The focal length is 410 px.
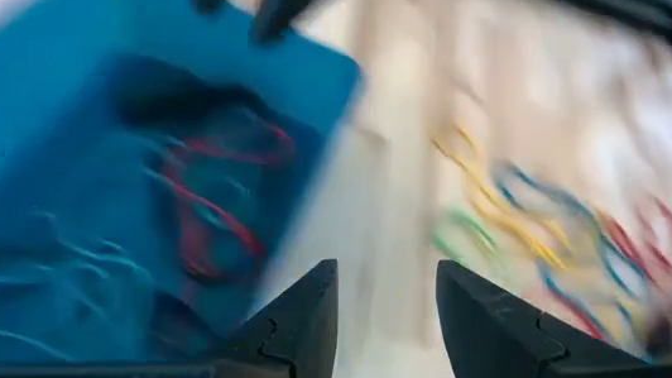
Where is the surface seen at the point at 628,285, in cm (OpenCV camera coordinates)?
(22.7, 7.4, 30.3)

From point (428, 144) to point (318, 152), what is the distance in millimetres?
93

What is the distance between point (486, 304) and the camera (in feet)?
0.25

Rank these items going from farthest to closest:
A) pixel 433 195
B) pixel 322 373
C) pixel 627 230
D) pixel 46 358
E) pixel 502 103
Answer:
pixel 502 103 → pixel 627 230 → pixel 433 195 → pixel 46 358 → pixel 322 373

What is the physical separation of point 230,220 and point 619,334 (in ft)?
0.93

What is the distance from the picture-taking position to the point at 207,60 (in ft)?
0.97

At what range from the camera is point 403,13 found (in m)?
0.41

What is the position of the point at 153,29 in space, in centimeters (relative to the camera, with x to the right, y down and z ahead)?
(-12.7, -11.1, 29.4)

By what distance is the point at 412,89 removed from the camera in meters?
0.36

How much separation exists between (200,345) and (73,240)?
9.4 centimetres

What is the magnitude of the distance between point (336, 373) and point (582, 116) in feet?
1.12

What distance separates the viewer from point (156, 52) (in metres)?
0.31

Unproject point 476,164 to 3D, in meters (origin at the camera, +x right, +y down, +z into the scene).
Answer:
(0.116, -0.019, 0.332)

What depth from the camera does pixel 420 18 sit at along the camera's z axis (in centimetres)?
41.2

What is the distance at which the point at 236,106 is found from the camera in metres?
0.30

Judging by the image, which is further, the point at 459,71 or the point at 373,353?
the point at 459,71

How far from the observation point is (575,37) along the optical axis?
18.19 inches

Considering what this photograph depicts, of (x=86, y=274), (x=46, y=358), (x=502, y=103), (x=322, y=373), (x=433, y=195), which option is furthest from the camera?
(x=502, y=103)

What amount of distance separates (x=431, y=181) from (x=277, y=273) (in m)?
0.14

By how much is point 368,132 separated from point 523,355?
10.71 inches

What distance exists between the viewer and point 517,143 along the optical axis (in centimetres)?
35.5

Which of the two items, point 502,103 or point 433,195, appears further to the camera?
point 502,103
